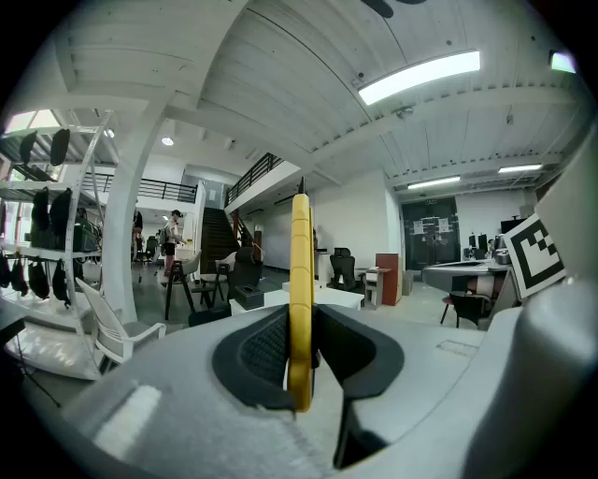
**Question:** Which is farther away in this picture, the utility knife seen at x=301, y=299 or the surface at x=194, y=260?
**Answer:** The surface at x=194, y=260.

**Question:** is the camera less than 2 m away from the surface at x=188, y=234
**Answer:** No.

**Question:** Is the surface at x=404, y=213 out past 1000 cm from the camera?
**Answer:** No.

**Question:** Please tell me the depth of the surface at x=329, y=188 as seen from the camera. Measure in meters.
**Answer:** Approx. 3.598 m.

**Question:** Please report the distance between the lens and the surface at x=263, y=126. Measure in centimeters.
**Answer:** Approx. 171.4 cm.

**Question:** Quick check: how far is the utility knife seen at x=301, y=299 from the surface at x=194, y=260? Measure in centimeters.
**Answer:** Approx. 183.7 cm.

